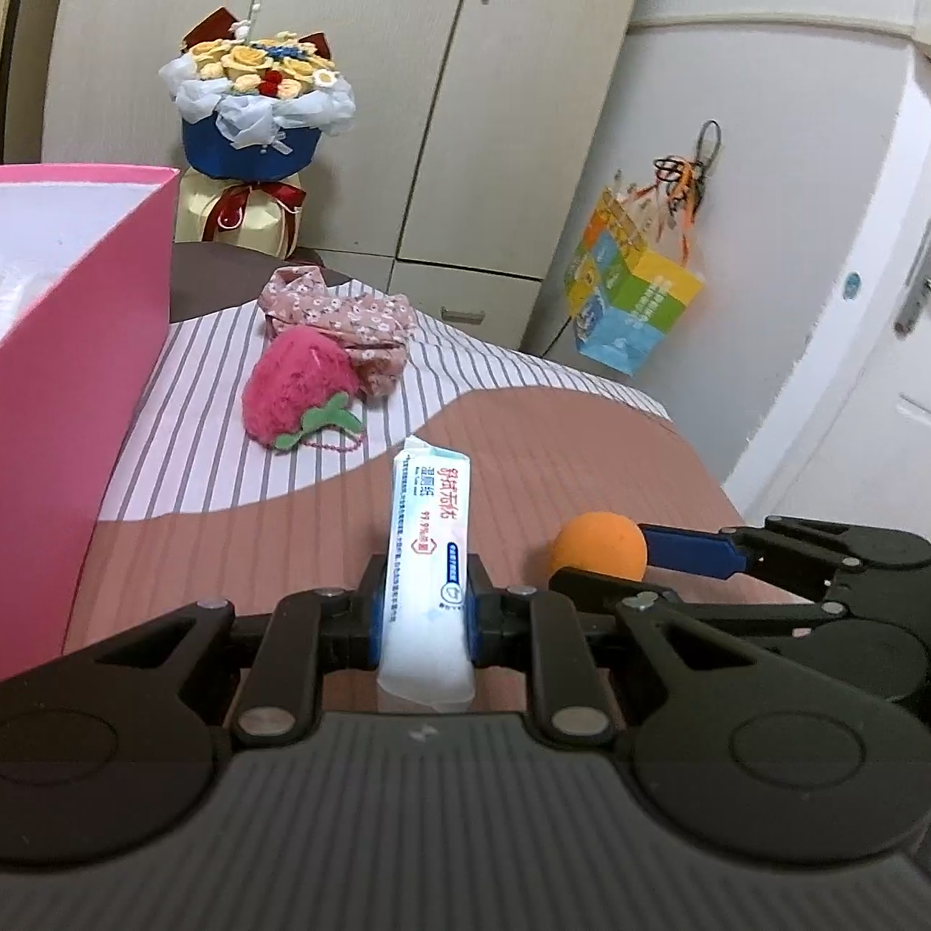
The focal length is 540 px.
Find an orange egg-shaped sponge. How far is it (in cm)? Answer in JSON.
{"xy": [599, 541], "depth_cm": 19.5}
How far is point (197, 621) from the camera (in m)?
0.087
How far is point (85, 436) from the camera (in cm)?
17.2
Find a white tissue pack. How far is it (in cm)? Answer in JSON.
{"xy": [423, 667], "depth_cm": 11.0}
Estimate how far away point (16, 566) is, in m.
0.113
